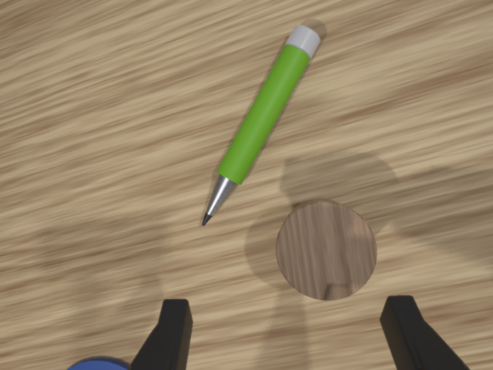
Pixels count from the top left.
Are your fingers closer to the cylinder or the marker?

the cylinder

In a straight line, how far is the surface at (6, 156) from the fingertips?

about 238 millimeters

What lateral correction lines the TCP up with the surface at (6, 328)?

left 192 millimeters

